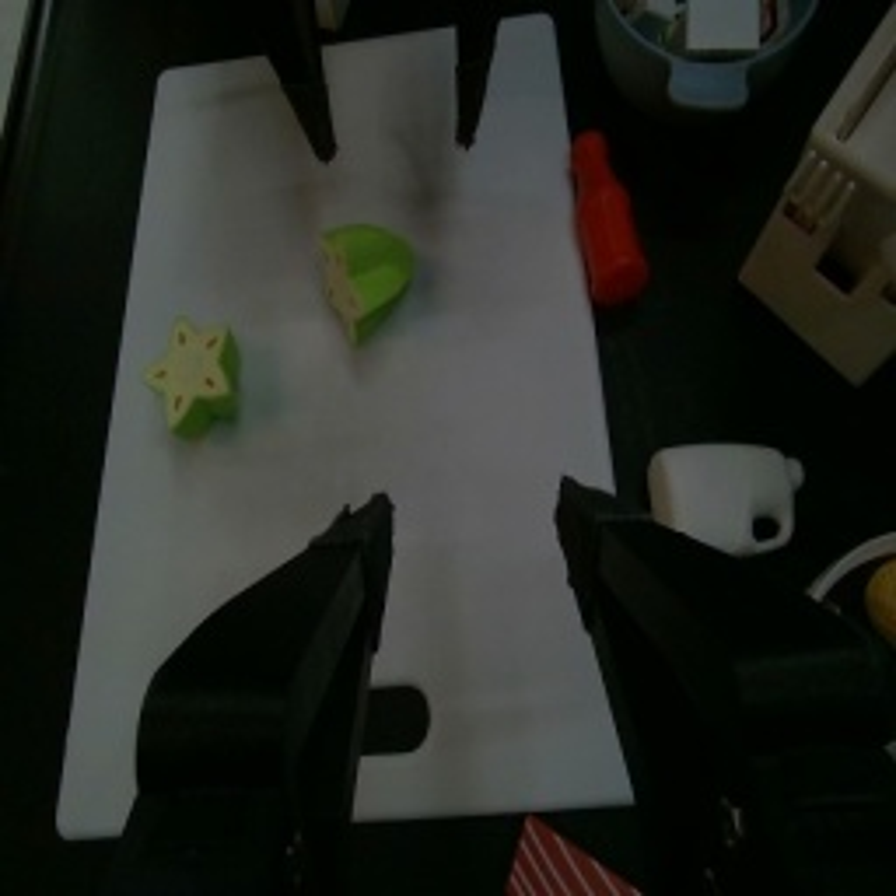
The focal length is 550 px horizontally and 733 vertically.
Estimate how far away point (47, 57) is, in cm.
37.2
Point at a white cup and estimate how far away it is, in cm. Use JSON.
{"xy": [719, 495], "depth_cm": 23.3}
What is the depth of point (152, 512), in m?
0.27
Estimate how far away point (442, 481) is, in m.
0.26
